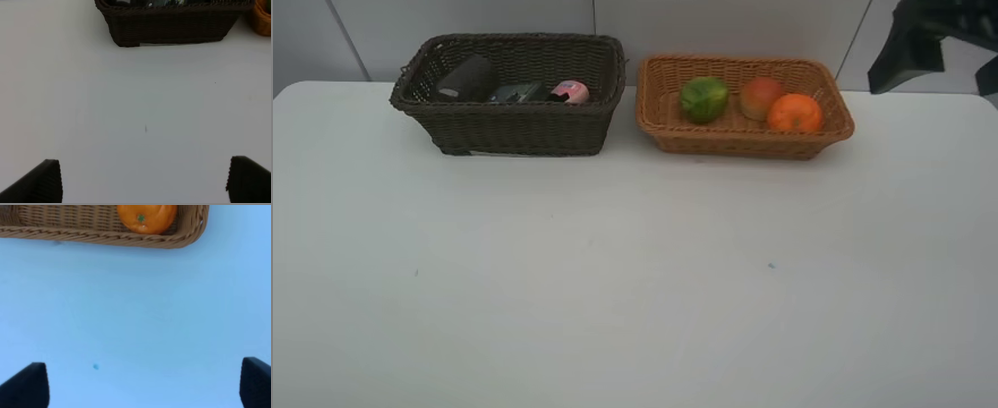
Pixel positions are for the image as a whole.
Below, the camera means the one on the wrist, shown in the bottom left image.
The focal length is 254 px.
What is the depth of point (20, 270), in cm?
39.4
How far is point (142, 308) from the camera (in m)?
0.373
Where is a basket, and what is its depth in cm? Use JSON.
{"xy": [106, 239], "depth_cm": 33.4}
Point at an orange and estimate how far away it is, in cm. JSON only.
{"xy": [145, 215], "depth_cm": 33.3}
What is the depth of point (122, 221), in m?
0.350
